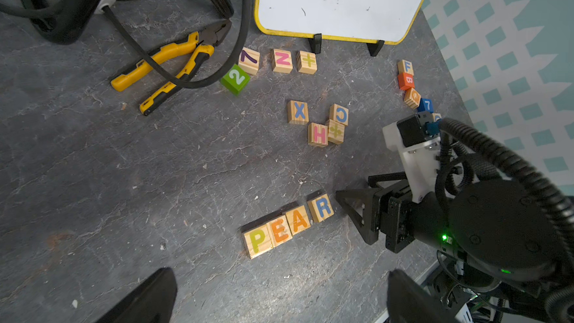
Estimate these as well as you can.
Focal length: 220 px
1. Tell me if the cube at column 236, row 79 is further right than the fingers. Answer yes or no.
No.
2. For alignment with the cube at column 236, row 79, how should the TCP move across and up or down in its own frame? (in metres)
0.059 m left and 0.044 m up.
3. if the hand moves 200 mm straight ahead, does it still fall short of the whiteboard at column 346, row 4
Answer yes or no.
Yes.
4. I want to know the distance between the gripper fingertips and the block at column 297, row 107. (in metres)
0.268 m.
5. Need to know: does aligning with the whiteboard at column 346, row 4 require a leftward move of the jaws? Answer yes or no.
No.
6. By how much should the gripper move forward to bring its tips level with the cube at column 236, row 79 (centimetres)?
25.2 cm.
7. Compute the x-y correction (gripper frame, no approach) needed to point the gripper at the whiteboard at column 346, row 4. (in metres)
0.110 m right and 0.137 m up.
